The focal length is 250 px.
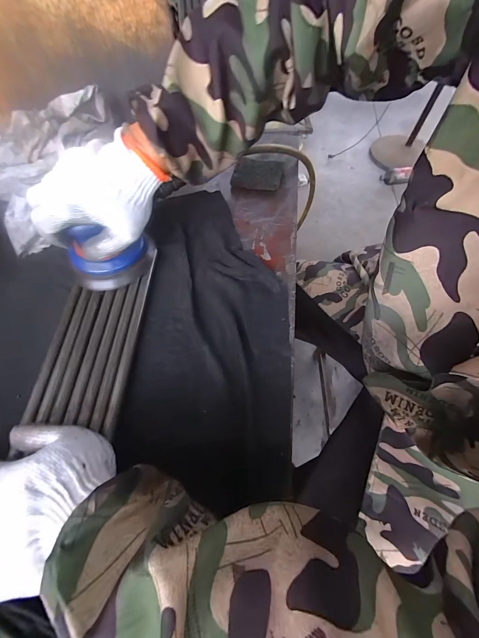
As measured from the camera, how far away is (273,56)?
206 millimetres

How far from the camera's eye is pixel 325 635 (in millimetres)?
96

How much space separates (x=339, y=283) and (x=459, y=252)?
247mm

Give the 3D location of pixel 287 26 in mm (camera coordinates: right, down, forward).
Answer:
(38, -233, 197)

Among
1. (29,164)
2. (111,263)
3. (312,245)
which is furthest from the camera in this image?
(312,245)

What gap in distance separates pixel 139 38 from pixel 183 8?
117.5 centimetres

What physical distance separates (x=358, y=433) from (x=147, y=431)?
30.3 cm

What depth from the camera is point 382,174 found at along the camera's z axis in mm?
1444

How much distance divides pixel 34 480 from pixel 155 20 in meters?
0.618

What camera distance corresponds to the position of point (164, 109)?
0.723ft

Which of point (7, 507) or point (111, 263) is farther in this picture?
point (111, 263)

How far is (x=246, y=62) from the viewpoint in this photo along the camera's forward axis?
21.0 cm

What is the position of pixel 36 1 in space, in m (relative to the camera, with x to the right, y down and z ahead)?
(-0.311, -0.487, 0.380)

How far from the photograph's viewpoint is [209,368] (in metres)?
0.295

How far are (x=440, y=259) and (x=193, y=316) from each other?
0.852 ft

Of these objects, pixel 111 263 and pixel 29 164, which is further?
pixel 29 164

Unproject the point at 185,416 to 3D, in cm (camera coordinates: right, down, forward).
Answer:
(-5.8, 10.6, 27.0)

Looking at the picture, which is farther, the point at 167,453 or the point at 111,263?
the point at 111,263

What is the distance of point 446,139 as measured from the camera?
0.175 m

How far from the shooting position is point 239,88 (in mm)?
228

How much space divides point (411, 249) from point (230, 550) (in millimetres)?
260

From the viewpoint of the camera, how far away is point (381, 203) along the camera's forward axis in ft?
4.501

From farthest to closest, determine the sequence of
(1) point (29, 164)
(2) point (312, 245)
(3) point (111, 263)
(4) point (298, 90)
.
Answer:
(2) point (312, 245) > (1) point (29, 164) > (3) point (111, 263) > (4) point (298, 90)
